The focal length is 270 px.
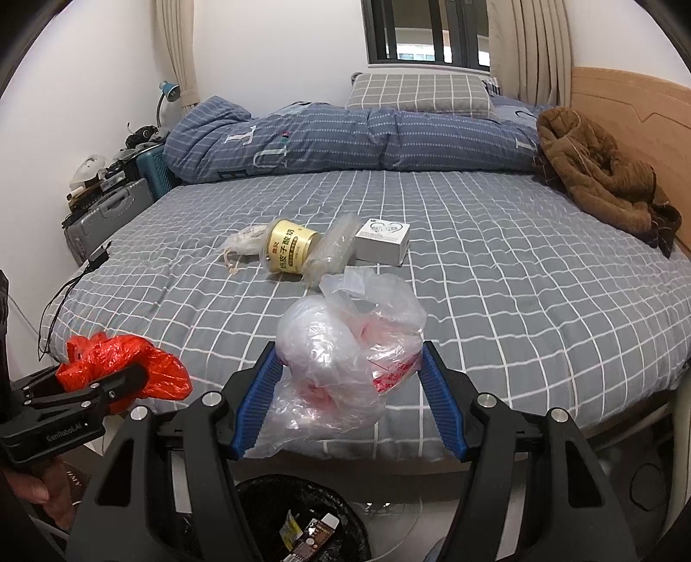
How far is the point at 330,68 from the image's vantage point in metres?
1.019

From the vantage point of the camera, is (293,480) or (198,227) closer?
(293,480)

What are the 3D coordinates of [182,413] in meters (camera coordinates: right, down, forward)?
(-0.056, 0.043, 0.066)

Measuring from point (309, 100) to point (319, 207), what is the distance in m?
0.924

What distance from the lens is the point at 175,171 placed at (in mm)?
975

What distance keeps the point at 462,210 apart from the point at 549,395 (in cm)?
44.8

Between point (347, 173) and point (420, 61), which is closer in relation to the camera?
point (347, 173)

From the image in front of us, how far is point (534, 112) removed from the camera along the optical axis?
83.1 cm

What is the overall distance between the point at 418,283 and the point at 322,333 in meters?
0.292

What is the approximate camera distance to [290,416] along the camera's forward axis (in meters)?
0.084

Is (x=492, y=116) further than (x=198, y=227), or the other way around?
(x=492, y=116)

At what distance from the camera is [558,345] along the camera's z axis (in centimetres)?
24.3

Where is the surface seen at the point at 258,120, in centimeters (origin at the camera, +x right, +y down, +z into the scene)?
(-37.6, -65.1, 88.9)

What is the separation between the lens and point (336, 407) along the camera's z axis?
0.277 ft

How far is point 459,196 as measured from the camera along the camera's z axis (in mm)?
642

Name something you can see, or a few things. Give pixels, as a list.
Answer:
- clear bag (346, 372)

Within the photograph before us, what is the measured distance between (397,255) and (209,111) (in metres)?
1.205

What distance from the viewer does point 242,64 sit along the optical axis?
0.983 metres
